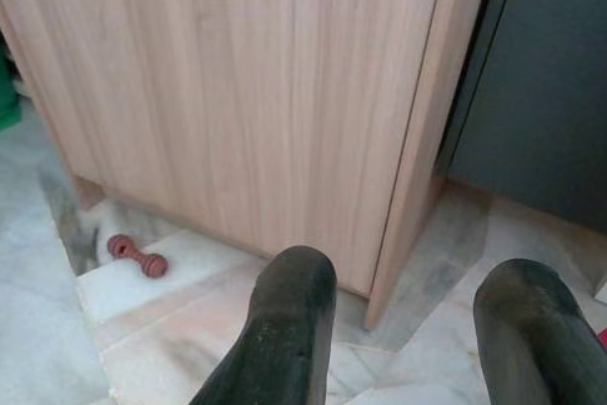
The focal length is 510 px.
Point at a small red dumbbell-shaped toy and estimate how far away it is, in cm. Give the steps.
Location: (121, 245)
Endpoints: (109, 239), (165, 272)
Span in pixels = sqrt((165 - 109)**2 + (272 - 239)**2) = 65 px
Physical span ~ 10.8 cm
Distance = focal length * physical span / span in pixels = 510 * 10.8 / 65 = 84.7 cm
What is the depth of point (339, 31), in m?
0.471
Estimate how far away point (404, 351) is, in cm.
78.1
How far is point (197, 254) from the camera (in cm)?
84.2
